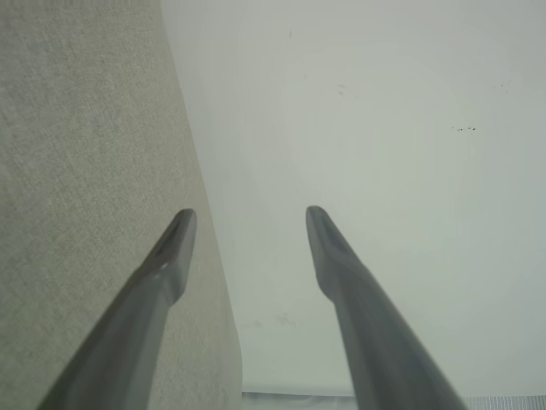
How far from the camera would you say the spot at (x=542, y=306) is? Round it. Spell it out. Answer: Eighty-three centimetres
What depth would a depth sensor at the camera report for the spot at (x=279, y=158)? Round it. Spell it out. Answer: Sixty-one centimetres
How far from the camera would you say the spot at (x=258, y=250) is? Round it. Spell it out. Answer: Seventy-five centimetres
The spot at (x=451, y=140) is how far from the camera? Round it. Spell it out. Answer: Fifty-eight centimetres
From the camera, how far is the spot at (x=96, y=55)? Round it. Spell it out. Answer: Eighteen centimetres
